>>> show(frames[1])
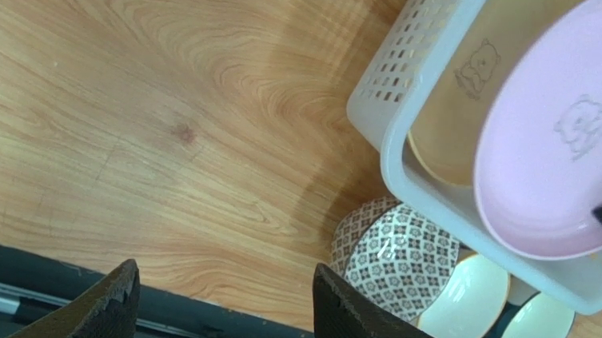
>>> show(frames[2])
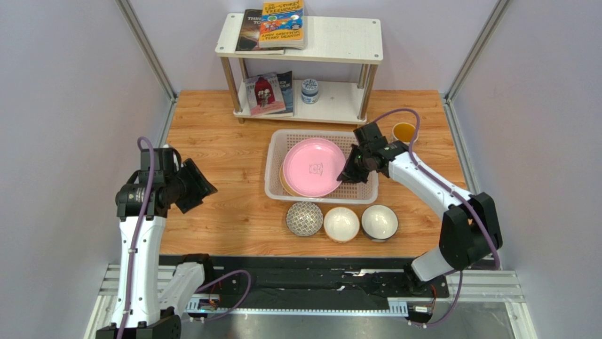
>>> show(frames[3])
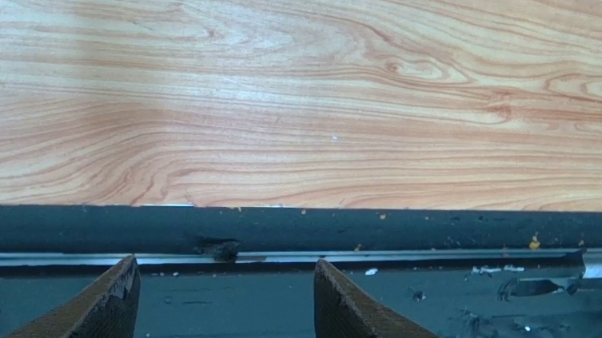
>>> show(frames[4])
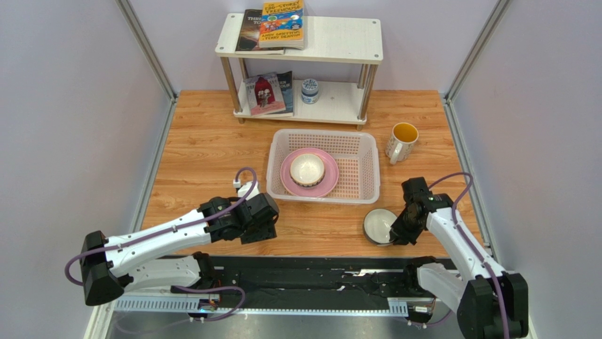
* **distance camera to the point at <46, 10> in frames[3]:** 19cm
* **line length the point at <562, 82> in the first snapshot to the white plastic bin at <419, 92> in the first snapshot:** 12cm
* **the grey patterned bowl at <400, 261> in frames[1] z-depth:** 41cm
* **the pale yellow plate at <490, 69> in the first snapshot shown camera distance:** 48cm
